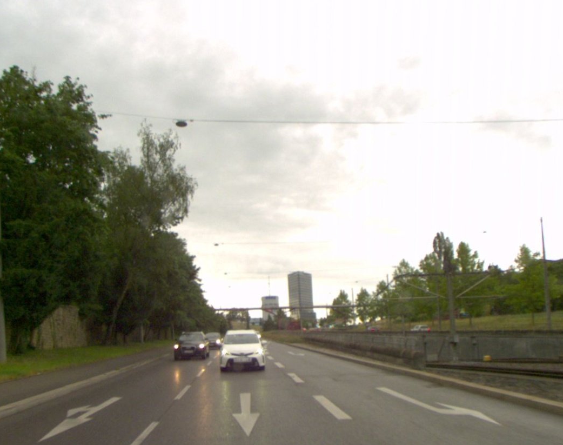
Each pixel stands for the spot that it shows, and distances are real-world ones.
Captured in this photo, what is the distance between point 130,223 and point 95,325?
31.0ft

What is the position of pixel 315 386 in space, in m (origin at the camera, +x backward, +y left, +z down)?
(-13.08, -0.89, 4.51)

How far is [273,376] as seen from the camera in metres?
16.1

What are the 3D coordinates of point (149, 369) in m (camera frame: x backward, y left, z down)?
(-20.67, 5.97, 6.46)

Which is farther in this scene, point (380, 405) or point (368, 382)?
point (368, 382)

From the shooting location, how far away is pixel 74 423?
8519 millimetres

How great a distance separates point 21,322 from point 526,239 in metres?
57.3

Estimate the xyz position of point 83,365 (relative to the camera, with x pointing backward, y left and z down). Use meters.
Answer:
(-21.01, 9.13, 6.42)

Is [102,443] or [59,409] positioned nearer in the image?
[102,443]

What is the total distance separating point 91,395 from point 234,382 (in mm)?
4448

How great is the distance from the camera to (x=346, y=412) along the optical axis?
356 inches

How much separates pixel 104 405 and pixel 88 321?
30.3m

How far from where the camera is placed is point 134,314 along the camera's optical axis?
3942 centimetres

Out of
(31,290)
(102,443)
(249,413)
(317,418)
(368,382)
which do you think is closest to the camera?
(102,443)

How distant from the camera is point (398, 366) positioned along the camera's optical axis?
16627mm

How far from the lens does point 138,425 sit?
8.22 m

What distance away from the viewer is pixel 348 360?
22.4 meters

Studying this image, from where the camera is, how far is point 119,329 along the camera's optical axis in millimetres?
41909

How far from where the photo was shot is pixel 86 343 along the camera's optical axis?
3681 centimetres

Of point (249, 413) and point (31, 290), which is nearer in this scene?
point (249, 413)

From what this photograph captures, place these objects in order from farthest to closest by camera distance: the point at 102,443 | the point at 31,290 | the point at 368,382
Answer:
the point at 31,290, the point at 368,382, the point at 102,443

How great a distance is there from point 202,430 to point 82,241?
906 inches

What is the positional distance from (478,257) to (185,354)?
2443 inches
